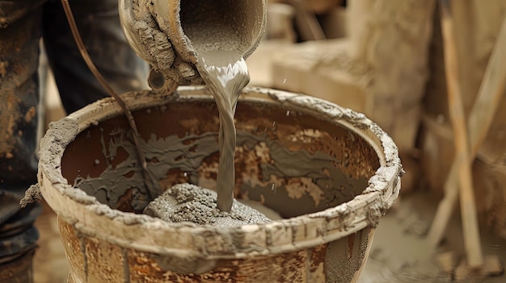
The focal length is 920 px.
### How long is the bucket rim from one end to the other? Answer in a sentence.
Taking its longest dimension, the bucket rim measures about 370 mm.

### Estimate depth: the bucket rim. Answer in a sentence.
The bucket rim is at a depth of 921 mm.

